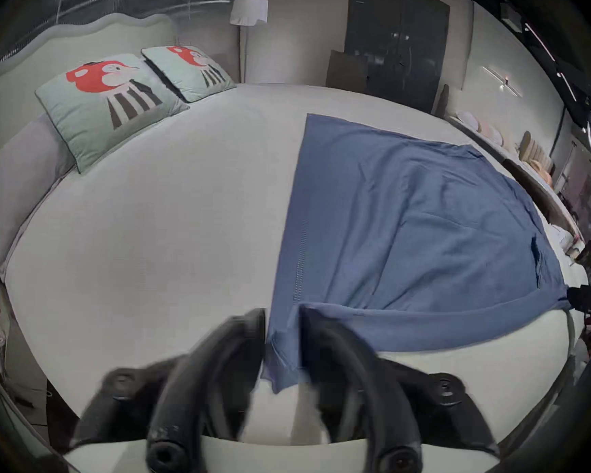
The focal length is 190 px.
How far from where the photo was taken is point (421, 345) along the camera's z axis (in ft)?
0.432

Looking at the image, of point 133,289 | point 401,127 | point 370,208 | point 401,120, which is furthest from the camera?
point 401,120

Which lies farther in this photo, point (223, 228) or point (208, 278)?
point (223, 228)

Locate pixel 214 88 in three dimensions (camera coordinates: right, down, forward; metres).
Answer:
(-0.363, -0.674, 0.662)

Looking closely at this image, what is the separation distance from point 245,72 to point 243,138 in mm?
2615

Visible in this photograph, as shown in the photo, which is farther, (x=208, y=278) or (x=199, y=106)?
(x=199, y=106)

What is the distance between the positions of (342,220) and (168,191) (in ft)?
0.697

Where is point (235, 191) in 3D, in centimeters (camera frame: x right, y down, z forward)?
(-6.9, -5.1, 21.0)

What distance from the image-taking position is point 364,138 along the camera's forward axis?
32.9 cm

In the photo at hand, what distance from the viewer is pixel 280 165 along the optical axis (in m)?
0.249

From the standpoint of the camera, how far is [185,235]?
0.168m

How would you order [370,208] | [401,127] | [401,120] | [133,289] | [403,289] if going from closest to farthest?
1. [133,289]
2. [403,289]
3. [370,208]
4. [401,127]
5. [401,120]

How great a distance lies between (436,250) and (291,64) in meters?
2.764

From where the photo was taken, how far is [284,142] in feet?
0.968

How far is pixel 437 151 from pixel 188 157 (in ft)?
1.720

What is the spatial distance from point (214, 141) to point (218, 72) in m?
0.780

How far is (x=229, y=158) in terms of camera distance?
0.838ft

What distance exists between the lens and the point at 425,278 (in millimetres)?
166

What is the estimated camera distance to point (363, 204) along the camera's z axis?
8.35 inches

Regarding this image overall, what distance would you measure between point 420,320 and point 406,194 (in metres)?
0.159

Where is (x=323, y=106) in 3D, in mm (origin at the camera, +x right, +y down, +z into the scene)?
(92, -411, 518)

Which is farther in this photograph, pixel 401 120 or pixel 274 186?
pixel 401 120

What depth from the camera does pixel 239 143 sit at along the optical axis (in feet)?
0.950
